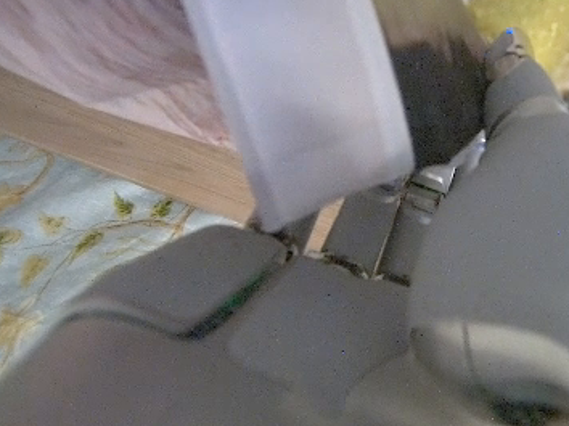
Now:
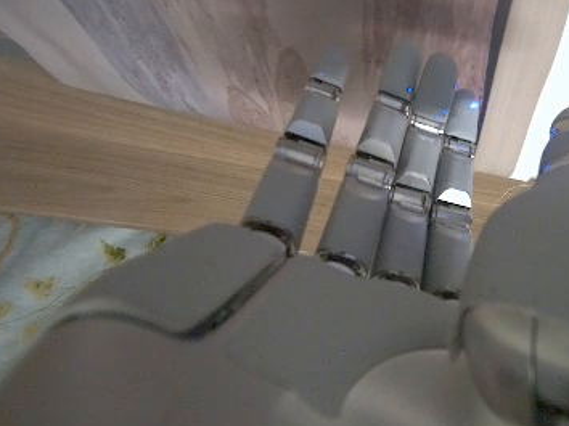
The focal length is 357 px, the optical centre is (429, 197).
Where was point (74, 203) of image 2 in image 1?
[93, 152]
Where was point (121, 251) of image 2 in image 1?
[129, 206]
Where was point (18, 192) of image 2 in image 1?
[48, 132]
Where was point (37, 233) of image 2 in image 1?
[64, 174]
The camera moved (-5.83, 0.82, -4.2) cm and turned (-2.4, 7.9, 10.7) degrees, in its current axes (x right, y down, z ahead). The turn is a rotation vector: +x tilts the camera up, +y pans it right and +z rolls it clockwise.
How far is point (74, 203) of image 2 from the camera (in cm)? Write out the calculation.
Match in image 1: (93, 152)
Lens distortion: small
Without the rotation = (93, 152) rotated by (2.4, -7.9, -10.7) degrees = (-20, 207)
Disparity in x = -20 - 74 = -94 px
Pixels from centre = -20 - 429 = -449 px
Depth = (focal length × move right - pixels from centre × move ahead) / disparity = (357 × (-5.83) - (-449) × (-4.2)) / (-94) = (-2081.31 - 1885.8) / (-94) = -3967.11 / (-94) = 42.2 cm
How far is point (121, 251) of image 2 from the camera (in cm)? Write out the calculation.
Match in image 1: (129, 206)
Lens distortion: small
Without the rotation = (129, 206) rotated by (2.4, -7.9, -10.7) degrees = (42, 259)
Disparity in x = 42 - 121 = -79 px
Pixels from centre = 42 - 429 = -387 px
Depth = (focal length × move right - pixels from centre × move ahead) / disparity = (357 × (-5.83) - (-387) × (-4.2)) / (-79) = (-2081.31 - 1625.4) / (-79) = -3706.71 / (-79) = 46.9 cm
